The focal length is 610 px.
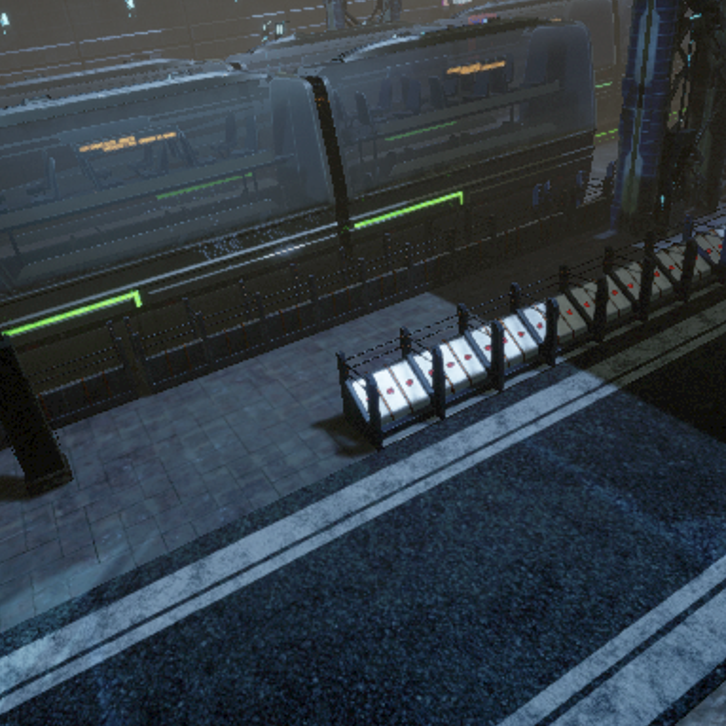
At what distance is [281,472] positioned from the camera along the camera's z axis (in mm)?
9140

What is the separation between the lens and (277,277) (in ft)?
44.0

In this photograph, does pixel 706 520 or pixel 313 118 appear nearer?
pixel 706 520

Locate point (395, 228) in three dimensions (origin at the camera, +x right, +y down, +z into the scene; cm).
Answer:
(73, -330, 1455)

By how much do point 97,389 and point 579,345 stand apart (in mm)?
8745

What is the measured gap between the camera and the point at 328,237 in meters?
13.6

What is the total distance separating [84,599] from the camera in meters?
7.47

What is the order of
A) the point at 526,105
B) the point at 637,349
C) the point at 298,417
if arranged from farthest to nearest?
the point at 526,105, the point at 637,349, the point at 298,417

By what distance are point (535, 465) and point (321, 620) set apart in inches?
147

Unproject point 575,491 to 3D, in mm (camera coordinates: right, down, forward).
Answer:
(2762, 1663, 8374)

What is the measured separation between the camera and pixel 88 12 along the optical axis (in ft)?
94.4

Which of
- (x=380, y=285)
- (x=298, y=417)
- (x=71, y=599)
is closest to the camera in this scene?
(x=71, y=599)

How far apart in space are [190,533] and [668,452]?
22.0 feet

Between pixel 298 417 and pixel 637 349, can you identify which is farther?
pixel 637 349

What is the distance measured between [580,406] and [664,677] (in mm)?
4353

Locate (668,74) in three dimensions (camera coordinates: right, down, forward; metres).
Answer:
(6.55, -6.29, 13.26)

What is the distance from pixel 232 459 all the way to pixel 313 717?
4188mm

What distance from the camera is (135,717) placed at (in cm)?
623

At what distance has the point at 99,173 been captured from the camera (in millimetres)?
12092

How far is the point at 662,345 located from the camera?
11.2 metres

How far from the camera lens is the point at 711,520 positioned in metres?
7.82

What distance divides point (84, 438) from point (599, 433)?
836 centimetres

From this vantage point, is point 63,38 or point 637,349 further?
point 63,38
